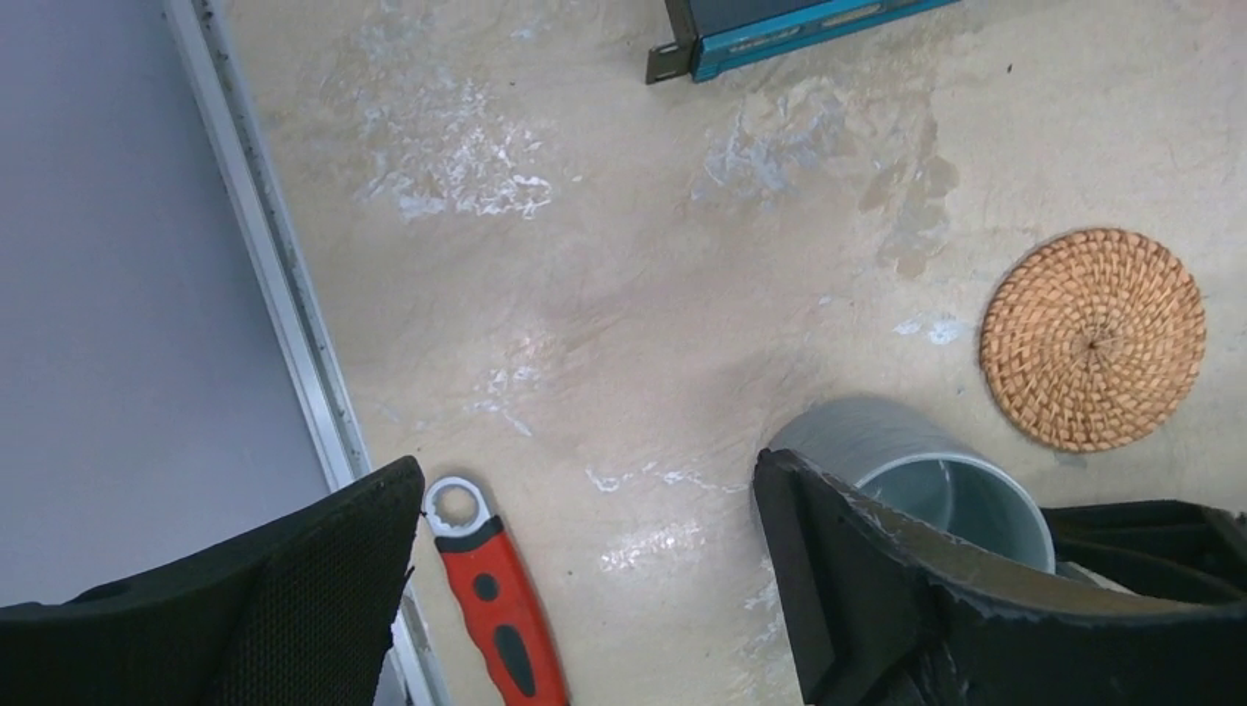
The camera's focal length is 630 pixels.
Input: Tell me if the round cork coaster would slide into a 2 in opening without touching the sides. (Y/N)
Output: N
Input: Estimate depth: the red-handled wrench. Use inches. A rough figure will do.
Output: 12 in
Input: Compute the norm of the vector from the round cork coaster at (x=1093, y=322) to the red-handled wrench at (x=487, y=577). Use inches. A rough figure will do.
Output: 12 in
